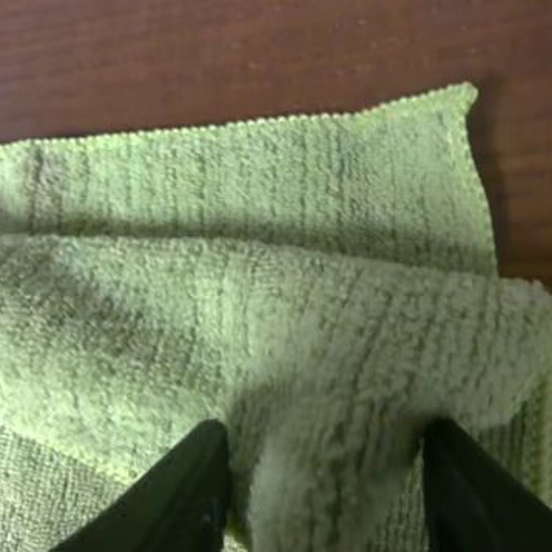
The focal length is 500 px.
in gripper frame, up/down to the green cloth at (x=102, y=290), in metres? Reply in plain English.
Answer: In the eye-in-hand camera, the up/down gap between the gripper's aim and the green cloth is 0.018 meters up.
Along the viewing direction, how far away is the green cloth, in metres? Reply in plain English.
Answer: The depth of the green cloth is 0.120 meters.
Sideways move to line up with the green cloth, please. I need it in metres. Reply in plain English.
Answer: The left/right gap between the gripper fingers and the green cloth measures 0.052 meters left.
